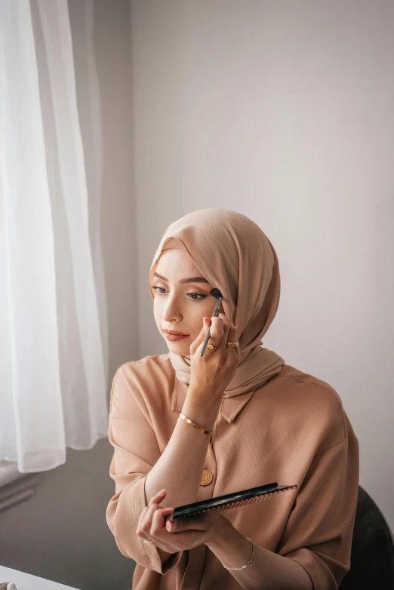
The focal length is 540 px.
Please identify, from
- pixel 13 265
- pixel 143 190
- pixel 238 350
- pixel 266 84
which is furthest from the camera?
pixel 143 190

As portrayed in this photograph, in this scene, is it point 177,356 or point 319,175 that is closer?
point 177,356

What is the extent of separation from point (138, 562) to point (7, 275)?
2.57ft

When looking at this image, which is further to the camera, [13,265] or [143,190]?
[143,190]

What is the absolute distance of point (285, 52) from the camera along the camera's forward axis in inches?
66.5

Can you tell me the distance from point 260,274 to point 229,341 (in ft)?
0.55

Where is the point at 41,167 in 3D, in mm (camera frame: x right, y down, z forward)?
(-427, -351, 1479)

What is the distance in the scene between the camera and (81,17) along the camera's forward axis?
5.78ft

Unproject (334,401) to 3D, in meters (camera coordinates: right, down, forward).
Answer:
(0.28, 0.22, 1.11)

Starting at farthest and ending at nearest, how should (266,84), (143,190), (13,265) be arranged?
(143,190), (266,84), (13,265)

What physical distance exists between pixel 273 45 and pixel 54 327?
43.6 inches

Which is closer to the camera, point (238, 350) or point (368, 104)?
point (238, 350)

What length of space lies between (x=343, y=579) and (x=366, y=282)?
0.83 m

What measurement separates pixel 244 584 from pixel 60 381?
82 cm

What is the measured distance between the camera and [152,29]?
1.97 m

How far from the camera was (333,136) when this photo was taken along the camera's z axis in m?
1.63

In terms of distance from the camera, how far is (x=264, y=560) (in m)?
0.95

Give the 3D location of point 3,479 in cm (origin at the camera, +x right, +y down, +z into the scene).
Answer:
(-54, 52, 151)

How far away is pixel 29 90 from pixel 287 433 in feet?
3.58

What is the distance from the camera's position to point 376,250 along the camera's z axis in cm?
161

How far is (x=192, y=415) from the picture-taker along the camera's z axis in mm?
902

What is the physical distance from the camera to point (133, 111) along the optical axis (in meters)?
2.07

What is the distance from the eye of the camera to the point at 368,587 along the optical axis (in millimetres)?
1165
